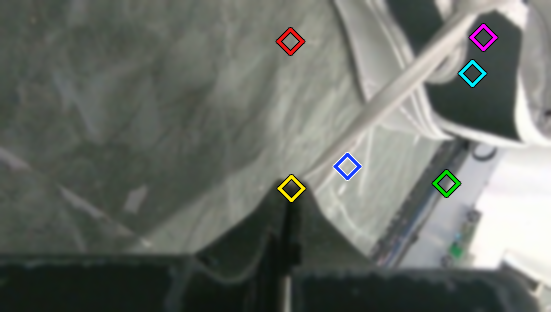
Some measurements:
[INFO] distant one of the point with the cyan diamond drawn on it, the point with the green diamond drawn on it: the point with the green diamond drawn on it
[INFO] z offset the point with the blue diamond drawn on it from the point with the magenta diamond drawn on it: 10.2 centimeters
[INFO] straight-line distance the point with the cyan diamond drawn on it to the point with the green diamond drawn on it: 35.8 centimeters
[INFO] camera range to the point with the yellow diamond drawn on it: 13.3 centimeters
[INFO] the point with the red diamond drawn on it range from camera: 14.3 centimeters
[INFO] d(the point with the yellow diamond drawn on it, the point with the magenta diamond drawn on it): 8.3 centimeters
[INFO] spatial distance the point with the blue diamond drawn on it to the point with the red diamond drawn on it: 10.5 centimeters
